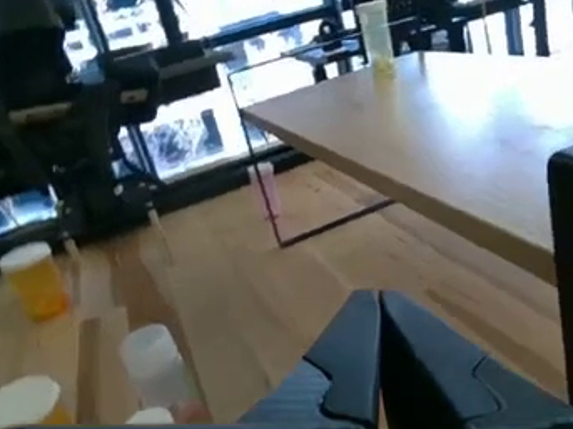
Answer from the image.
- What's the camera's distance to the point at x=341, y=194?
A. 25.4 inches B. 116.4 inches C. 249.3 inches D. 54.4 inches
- A. 25.4 inches
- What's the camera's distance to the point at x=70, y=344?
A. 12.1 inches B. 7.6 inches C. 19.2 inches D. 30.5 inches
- C. 19.2 inches
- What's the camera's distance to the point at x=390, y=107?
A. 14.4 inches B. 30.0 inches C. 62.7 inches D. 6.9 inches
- A. 14.4 inches
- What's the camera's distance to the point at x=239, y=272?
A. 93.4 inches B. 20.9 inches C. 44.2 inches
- B. 20.9 inches
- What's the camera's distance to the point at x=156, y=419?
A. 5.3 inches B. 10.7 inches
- B. 10.7 inches
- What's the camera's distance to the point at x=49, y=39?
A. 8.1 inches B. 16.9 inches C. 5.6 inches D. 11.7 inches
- B. 16.9 inches
